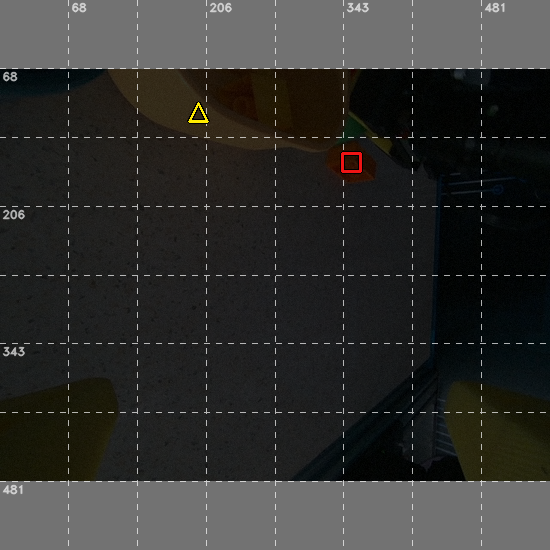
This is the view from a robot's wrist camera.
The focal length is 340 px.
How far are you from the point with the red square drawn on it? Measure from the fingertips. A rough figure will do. 29 cm
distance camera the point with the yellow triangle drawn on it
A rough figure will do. 16 cm
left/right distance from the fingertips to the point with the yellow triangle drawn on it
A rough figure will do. left: 4 cm
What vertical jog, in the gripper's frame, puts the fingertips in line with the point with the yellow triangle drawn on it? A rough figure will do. up: 7 cm
